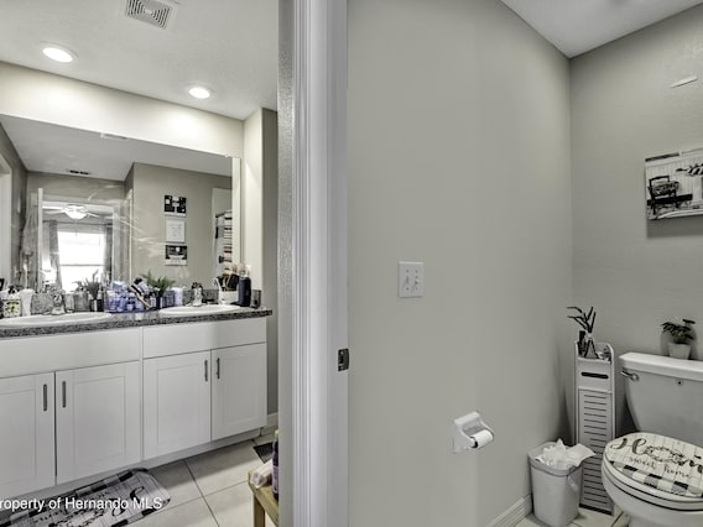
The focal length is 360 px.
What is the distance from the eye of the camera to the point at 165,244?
2.61 m

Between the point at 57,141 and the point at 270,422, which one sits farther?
the point at 270,422

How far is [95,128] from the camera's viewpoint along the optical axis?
2305mm

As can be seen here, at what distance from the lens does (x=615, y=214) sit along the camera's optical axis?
6.79 ft

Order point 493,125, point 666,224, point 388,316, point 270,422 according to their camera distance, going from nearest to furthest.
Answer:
point 388,316, point 493,125, point 666,224, point 270,422

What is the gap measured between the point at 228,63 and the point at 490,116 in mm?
1566

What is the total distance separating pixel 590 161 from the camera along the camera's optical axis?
2147mm

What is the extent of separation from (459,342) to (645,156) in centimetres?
155

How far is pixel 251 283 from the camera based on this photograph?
278 centimetres

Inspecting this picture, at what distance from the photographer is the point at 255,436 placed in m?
2.57

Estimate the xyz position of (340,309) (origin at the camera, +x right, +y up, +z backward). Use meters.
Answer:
(-0.03, -0.13, -0.99)

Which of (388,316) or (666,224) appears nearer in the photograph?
(388,316)

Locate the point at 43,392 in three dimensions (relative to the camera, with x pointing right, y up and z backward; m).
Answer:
(-1.55, -0.65, -1.73)

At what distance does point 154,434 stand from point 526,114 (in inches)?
106

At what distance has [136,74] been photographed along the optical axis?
219 cm

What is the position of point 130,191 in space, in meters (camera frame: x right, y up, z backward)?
(-1.59, 0.52, -2.50)

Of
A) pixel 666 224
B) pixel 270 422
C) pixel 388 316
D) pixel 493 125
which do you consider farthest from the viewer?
pixel 270 422

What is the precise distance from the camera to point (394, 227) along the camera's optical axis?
119 cm

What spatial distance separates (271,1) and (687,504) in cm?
259

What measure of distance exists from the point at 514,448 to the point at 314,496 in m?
1.17

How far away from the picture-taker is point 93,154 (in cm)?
234

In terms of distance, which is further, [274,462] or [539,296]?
[539,296]

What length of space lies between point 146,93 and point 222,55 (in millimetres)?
799
